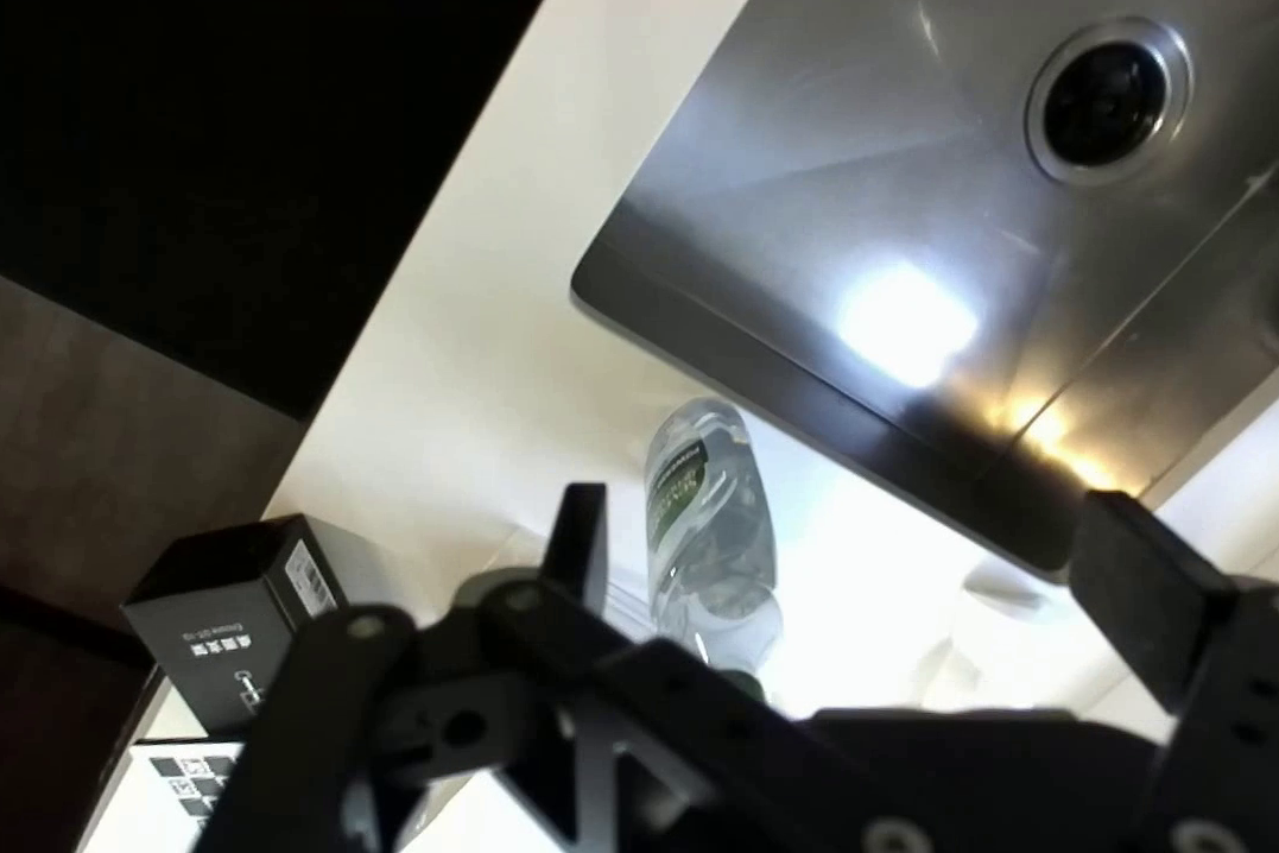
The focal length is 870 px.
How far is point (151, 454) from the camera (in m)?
1.485
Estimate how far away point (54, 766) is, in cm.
140.2
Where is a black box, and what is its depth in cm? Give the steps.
Position in the image: (225, 640)
Edge pixels: (169, 679), (305, 519)
Span in the image = √((305 − 169)² + (679 − 519)²) = 210 px
True span ≈ 12.0 cm
Distance from the camera = focal length × true span / span in the image = 870 × 12.0 / 210 = 49.7 cm
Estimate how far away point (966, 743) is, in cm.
9.2
